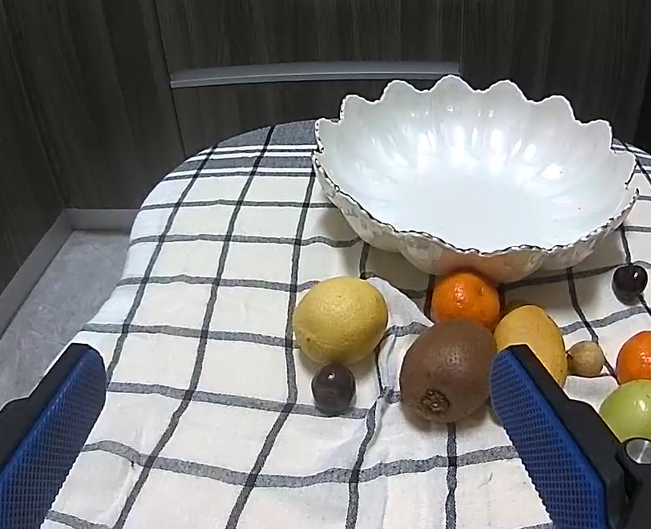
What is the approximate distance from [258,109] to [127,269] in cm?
65.6

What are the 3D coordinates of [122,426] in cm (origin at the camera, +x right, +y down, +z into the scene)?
(-12.5, 10.4, 27.9)

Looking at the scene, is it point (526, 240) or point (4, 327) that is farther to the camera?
point (4, 327)

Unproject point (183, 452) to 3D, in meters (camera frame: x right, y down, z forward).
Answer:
(-0.082, 0.113, 0.268)

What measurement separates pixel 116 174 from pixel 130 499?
100.4 cm

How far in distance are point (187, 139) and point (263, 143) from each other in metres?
0.54

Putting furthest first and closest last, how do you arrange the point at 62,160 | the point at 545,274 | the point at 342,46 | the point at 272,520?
the point at 62,160, the point at 342,46, the point at 545,274, the point at 272,520

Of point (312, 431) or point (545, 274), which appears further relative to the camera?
point (545, 274)

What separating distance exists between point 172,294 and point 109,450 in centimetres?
14.1

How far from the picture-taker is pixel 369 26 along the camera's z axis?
839 mm

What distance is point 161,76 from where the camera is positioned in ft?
3.03

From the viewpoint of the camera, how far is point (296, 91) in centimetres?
93.4

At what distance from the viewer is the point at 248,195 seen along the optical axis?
47.3 cm

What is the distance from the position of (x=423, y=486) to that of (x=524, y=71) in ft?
2.83

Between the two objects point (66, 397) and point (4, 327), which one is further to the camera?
point (4, 327)

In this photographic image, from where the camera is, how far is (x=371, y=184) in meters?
0.46

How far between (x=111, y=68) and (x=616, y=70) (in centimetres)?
106.6

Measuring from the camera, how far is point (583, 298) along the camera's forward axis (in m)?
0.35

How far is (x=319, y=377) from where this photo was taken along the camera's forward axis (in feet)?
0.94

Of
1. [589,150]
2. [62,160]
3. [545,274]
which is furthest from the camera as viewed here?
[62,160]

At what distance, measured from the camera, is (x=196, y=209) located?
0.46 meters

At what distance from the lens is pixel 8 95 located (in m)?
0.89

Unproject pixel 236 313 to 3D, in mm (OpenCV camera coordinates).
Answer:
(-64, 37, 355)
